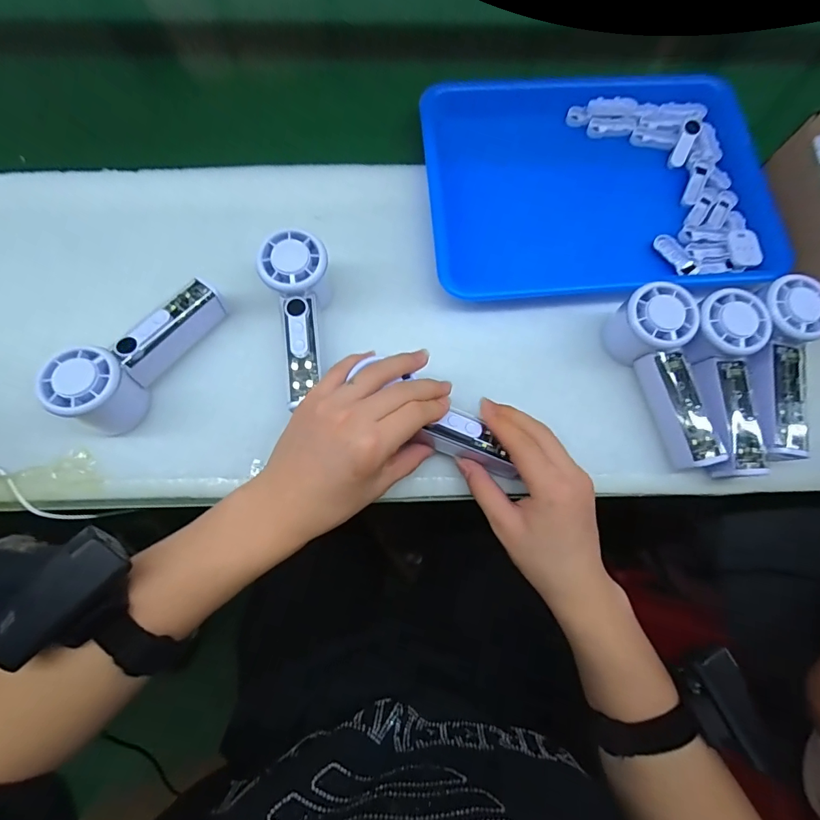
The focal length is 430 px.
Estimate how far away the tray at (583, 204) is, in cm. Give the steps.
Opposite edges: (429, 199), (767, 179)
Physical size ~ 34.6 cm
Size in pixels = sqrt((767 - 429)**2 + (199 - 179)**2) = 339 px
Distance from the camera = focal length * physical size / size in pixels = 430 * 34.6 / 339 = 43.9 cm
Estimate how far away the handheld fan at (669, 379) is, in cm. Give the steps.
Opposite edges: (644, 285), (682, 471)
Physical size ~ 16.3 cm
Size in pixels = sqrt((682 - 644)**2 + (471 - 285)**2) = 190 px
Distance from the camera = focal length * physical size / size in pixels = 430 * 16.3 / 190 = 36.9 cm
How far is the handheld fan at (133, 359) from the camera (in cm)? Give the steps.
Opposite edges: (45, 410), (226, 312)
Physical size ~ 17.2 cm
Size in pixels = sqrt((226 - 45)**2 + (410 - 312)**2) = 206 px
Distance from the camera = focal length * physical size / size in pixels = 430 * 17.2 / 206 = 35.9 cm
